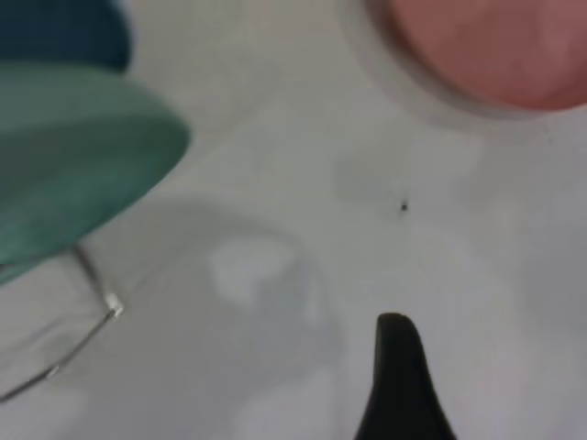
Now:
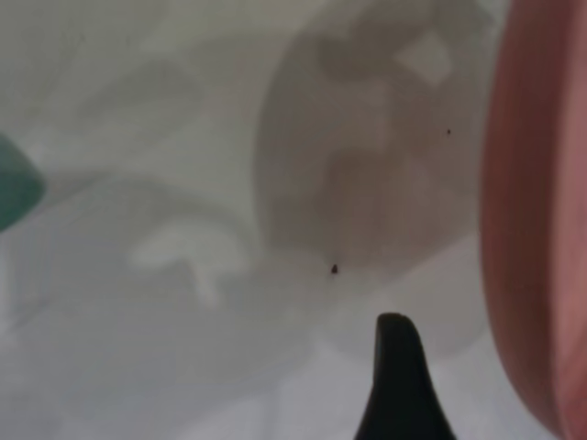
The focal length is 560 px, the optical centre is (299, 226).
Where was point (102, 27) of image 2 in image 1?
[201, 30]
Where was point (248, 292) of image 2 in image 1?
[336, 231]
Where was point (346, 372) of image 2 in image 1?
[426, 292]
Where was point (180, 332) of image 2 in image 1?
[286, 265]
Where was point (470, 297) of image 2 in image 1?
[534, 222]
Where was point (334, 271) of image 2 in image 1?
[404, 208]
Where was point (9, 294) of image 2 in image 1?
[158, 243]
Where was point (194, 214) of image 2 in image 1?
[287, 171]
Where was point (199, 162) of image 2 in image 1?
[286, 128]
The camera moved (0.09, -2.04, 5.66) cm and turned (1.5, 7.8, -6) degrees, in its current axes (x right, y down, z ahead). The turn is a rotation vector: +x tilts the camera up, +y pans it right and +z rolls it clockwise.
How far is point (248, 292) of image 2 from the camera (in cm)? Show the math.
Match in image 1: (336, 231)
Lens distortion: small
Corrected for the turn = (336, 231) rotated by (-1.5, -7.8, 6) degrees = (258, 246)
Disparity in y = 246 - 292 = -46 px
Pixels from centre = 246 - 226 = 20 px
Depth = (focal length * move down - pixels from centre * move ahead) / disparity = (560 * (-2.04) - 20 * 5.66) / (-46) = (-1142.4 - 113.2) / (-46) = -1255.6 / (-46) = 27.3 cm
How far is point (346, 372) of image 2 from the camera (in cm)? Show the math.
Match in image 1: (426, 292)
Lens distortion: small
Corrected for the turn = (426, 292) rotated by (-1.5, -7.8, 6) degrees = (340, 314)
Disparity in y = 314 - 372 = -58 px
Pixels from centre = 314 - 226 = 88 px
Depth = (focal length * move down - pixels from centre * move ahead) / disparity = (560 * (-2.04) - 88 * 5.66) / (-58) = (-1142.4 - 498.08) / (-58) = -1640.48 / (-58) = 28.3 cm
